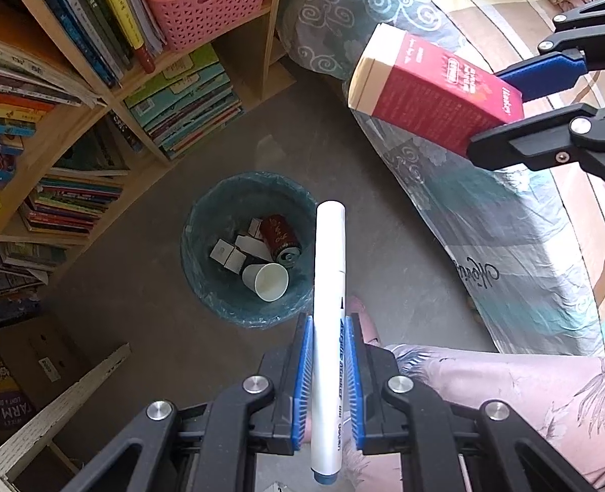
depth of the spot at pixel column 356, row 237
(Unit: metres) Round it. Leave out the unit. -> 0.79
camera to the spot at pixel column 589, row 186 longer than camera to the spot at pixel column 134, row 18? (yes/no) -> Yes.
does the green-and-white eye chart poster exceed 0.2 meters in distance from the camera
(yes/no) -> Not in this picture.
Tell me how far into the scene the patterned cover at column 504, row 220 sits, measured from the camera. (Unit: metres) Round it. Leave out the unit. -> 0.46
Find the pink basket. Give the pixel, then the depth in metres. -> column 210, row 2, 0.29 meters
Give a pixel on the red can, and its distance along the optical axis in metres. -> column 278, row 237, 0.64 meters
